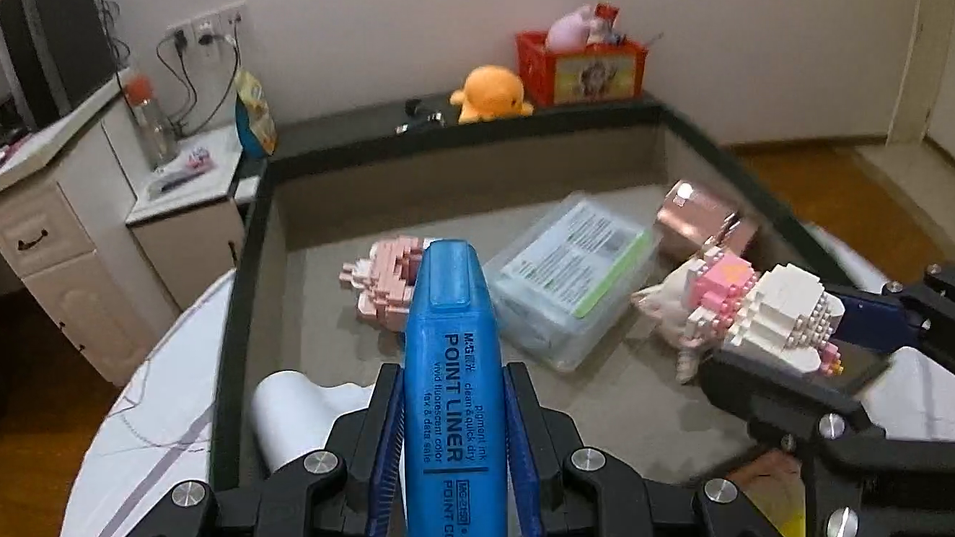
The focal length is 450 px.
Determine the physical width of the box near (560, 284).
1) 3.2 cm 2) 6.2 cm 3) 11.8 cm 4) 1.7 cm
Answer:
2) 6.2 cm
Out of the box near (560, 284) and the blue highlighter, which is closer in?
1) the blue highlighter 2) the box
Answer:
1) the blue highlighter
